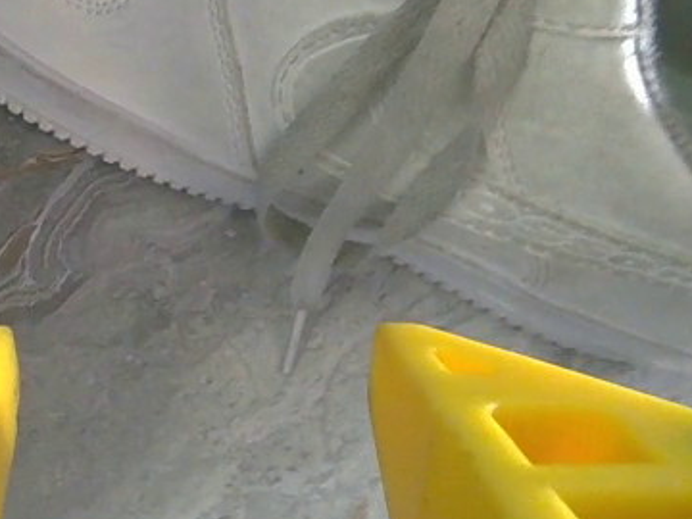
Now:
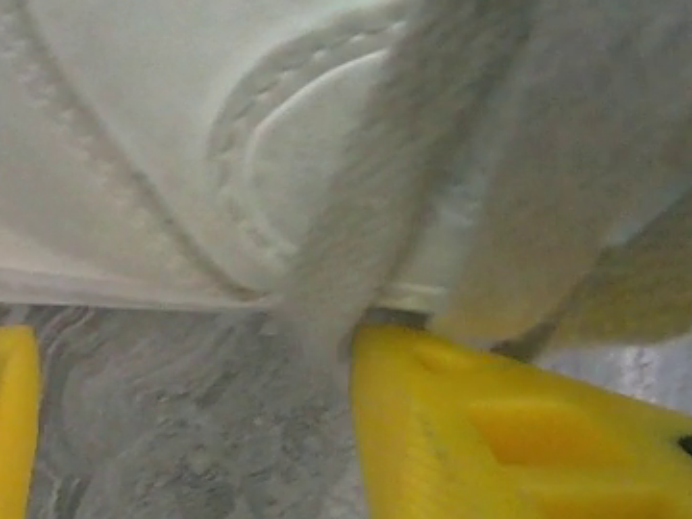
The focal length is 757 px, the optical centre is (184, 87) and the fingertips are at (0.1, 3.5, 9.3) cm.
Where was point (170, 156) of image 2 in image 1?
[260, 61]
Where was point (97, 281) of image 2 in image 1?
[172, 135]
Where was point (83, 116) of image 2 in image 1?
[227, 29]
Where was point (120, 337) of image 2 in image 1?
[140, 202]
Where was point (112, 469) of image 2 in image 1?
[105, 276]
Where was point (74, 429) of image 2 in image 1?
[91, 245]
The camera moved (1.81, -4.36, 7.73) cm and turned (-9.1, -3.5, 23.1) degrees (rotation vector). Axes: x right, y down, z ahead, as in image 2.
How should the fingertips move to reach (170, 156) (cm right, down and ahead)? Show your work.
Match in image 1: (260, 61)
Lens distortion: small
With the camera's turn undone = (260, 61) rotated by (9.1, 3.5, -23.1) degrees = (267, -97)
Parallax in y = -97 − 156 = -253 px
Pixels from centre = -97 − 87 = -184 px
Depth = (focal length × move down − pixels from centre × move ahead) ÷ parallax = (757 × (-4.36) − (-184) × 7.73) ÷ (-253) = (-3300.52 − (-1422.32)) ÷ (-253) = -1878.2 ÷ (-253) = 7.4 cm
Right of the camera = (x − centre x) × depth ÷ focal length = (170 − 184) × 7.4 ÷ 757 = -0.1 cm
Down from the camera = (y − centre y) × depth ÷ focal length = (156 − 87) × 7.4 ÷ 757 = 0.7 cm
From the fingertips = (right, down, depth) − fingertips = (-0.1, 0.7, 7.4) − (0.1, 3.5, 9.3) = (-0.2, -2.8, -1.9) cm
Between the fingers? no
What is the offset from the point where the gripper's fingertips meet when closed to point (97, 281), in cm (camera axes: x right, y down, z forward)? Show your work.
Match in image 1: (172, 135)
Lens distortion: small
With the camera's turn undone = (172, 135) rotated by (9.1, 3.5, -23.1) degrees = (213, 9)
Parallax in y = 9 − 281 = -272 px
Pixels from centre = 9 − 87 = -78 px
Depth = (focal length × move down − pixels from centre × move ahead) ÷ parallax = (757 × (-4.36) − (-78) × 7.73) ÷ (-272) = (-3300.52 − (-602.94)) ÷ (-272) = -2697.58 ÷ (-272) = 9.9 cm
Right of the camera = (x − centre x) × depth ÷ focal length = (97 − 184) × 9.9 ÷ 757 = -1.1 cm
Down from the camera = (y − centre y) × depth ÷ focal length = (281 − 87) × 9.9 ÷ 757 = 2.5 cm
From the fingertips = (right, down, depth) − fingertips = (-1.1, 2.5, 9.9) − (0.1, 3.5, 9.3) = (-1.2, -1.0, 0.6) cm
Between the fingers? maybe
